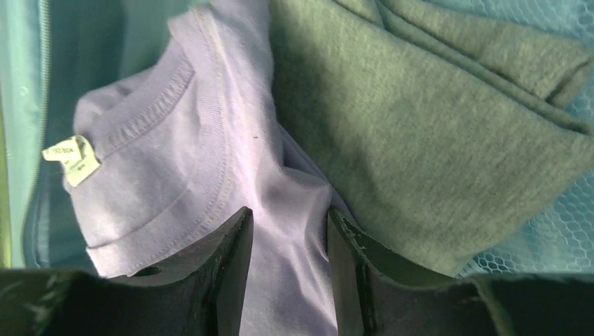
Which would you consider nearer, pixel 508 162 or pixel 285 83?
pixel 508 162

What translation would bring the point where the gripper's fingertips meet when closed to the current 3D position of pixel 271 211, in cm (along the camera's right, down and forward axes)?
(-0.9, 0.0, 0.3)

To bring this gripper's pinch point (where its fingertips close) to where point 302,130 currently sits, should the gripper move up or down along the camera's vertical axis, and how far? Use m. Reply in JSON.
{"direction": "up", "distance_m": 0.042}

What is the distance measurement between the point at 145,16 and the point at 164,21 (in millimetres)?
14

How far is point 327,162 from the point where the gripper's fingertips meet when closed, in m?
0.033

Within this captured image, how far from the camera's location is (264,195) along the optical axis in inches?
5.91

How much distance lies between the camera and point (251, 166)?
150mm

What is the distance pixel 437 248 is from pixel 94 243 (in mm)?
190

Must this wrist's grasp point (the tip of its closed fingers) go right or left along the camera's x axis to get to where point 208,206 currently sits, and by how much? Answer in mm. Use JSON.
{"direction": "left", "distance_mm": 47}

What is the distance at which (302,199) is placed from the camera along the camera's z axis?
0.145m

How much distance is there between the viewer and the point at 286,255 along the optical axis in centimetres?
15.7

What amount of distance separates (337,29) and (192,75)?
0.082 m

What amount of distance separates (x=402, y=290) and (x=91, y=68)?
0.247 metres

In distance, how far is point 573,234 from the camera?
126mm

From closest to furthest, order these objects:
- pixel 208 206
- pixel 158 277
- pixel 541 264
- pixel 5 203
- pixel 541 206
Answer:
1. pixel 158 277
2. pixel 541 206
3. pixel 541 264
4. pixel 208 206
5. pixel 5 203

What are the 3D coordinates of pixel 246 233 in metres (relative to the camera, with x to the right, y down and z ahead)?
(-0.021, 0.026, 0.126)

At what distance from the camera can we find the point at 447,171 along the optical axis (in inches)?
5.03

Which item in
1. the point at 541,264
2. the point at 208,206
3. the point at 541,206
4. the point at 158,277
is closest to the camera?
the point at 158,277

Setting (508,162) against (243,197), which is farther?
(243,197)

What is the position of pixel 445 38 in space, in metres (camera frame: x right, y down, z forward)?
(0.064, -0.057, 0.129)

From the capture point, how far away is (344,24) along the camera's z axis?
140 millimetres

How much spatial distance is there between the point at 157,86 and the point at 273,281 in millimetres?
128

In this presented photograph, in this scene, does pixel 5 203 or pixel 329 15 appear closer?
pixel 329 15

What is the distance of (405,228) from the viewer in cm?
14.3

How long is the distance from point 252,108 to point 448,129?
0.282 ft

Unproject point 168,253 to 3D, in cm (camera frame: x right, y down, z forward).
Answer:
(-7.2, 4.7, 16.9)

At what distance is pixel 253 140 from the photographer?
0.144 meters
